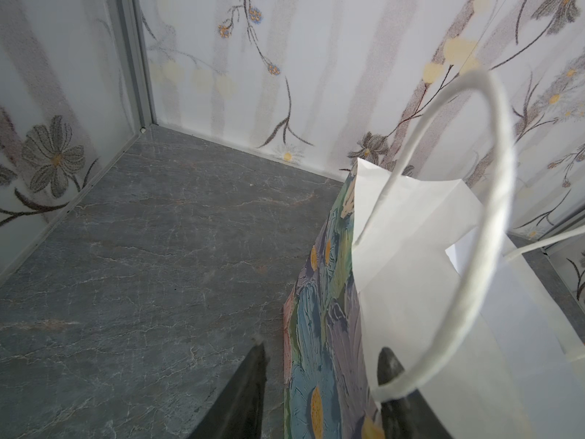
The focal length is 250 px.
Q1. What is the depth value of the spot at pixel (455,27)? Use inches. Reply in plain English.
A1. I'd estimate 16 in.

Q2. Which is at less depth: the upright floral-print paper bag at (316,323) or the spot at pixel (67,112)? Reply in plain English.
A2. It looks like the upright floral-print paper bag at (316,323) is nearer.

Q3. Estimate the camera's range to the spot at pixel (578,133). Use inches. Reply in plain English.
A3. Its depth is about 20 in.

